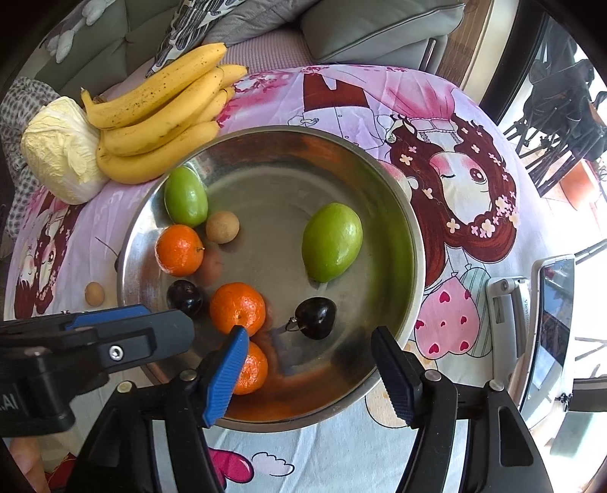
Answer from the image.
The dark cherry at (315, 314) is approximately 1 inch in width.
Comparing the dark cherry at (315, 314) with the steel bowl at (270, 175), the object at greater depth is the steel bowl.
